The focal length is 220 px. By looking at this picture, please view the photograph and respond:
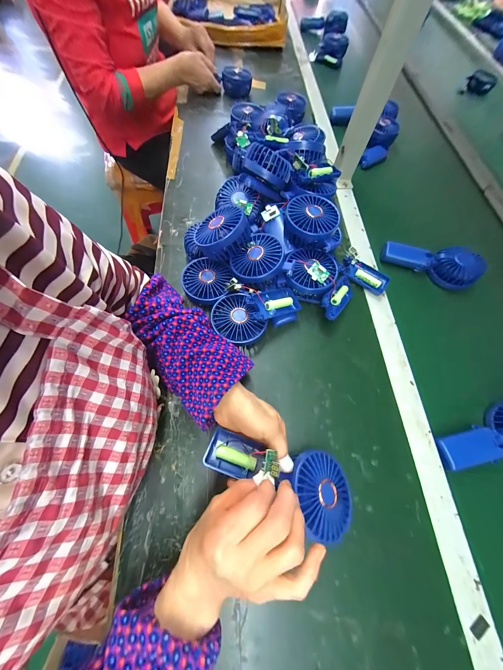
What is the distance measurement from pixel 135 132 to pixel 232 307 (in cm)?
72.2

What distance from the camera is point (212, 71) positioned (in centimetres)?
57.5

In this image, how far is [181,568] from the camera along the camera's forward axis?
0.642 feet

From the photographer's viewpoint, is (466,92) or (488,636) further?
(466,92)

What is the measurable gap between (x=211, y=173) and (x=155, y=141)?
1.115 ft

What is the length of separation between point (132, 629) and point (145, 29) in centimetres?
101.2

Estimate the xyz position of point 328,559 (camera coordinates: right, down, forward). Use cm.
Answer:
(9.7, 28.4, 28.3)

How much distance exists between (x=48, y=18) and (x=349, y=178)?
0.674m

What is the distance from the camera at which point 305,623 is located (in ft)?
0.842

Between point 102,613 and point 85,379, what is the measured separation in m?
0.327

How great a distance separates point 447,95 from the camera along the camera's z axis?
2.864 feet

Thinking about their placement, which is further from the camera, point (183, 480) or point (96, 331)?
point (183, 480)

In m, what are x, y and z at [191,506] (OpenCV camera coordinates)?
(-0.078, 0.222, 0.290)

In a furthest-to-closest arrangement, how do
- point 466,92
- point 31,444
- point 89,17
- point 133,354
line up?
point 466,92 > point 89,17 > point 133,354 > point 31,444

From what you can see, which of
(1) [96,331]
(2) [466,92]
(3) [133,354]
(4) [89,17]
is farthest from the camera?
(2) [466,92]

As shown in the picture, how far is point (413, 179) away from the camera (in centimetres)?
62.4

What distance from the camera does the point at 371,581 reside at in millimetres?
271

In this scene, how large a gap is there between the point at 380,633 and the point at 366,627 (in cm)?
1.5

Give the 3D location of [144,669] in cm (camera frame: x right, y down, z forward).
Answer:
(-7.9, 24.8, 16.6)

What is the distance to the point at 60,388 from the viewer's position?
0.555 ft

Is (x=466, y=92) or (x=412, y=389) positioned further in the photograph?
(x=466, y=92)

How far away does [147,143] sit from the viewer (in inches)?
27.12

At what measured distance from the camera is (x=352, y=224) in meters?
0.514
